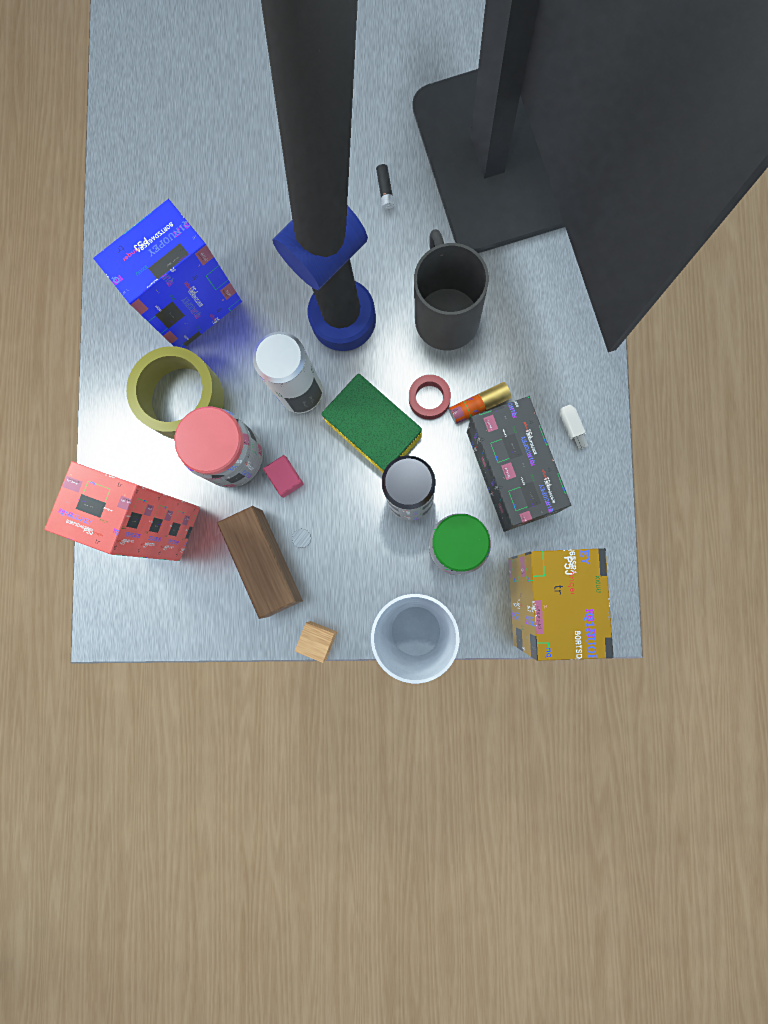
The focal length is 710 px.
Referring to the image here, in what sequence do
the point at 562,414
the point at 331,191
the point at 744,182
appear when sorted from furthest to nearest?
the point at 562,414
the point at 331,191
the point at 744,182

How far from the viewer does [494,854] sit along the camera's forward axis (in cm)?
143.5

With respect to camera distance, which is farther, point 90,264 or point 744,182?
point 90,264

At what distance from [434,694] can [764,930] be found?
0.781 meters

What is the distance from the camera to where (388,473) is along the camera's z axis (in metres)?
0.690

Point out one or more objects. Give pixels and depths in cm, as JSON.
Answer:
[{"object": "can", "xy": [288, 371], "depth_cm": 70.6}, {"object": "battery", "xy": [385, 186], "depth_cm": 84.6}]

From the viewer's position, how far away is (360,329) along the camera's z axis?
809 mm

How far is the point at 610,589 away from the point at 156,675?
105.1cm

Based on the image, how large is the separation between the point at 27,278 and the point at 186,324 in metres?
1.037

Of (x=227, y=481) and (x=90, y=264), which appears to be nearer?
(x=227, y=481)

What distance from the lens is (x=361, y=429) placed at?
2.603 feet

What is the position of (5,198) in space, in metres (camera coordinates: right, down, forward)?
(-0.867, -0.718, 1.635)

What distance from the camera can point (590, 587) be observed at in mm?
639

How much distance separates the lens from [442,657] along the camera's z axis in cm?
72.9

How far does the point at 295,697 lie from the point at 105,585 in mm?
736

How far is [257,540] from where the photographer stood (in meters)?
0.773

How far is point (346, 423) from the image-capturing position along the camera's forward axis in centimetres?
79.5

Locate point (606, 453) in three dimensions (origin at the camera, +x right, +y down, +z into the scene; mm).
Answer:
(254, -67, 815)
